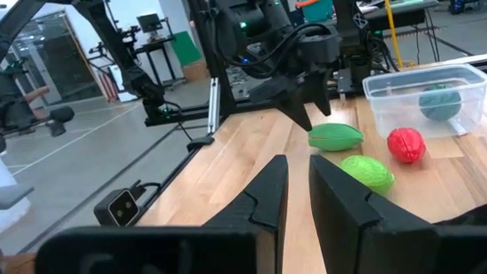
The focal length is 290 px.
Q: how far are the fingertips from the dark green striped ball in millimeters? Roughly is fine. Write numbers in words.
three hundred eighty-nine millimetres
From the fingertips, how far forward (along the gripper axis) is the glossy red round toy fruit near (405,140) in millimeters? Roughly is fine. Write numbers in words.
two hundred sixty-two millimetres
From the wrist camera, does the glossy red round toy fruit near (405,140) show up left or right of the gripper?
right
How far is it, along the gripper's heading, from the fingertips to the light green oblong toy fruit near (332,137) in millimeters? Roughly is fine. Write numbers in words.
three hundred twenty-one millimetres
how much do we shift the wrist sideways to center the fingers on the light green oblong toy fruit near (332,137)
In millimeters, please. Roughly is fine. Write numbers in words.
right eighty-two millimetres
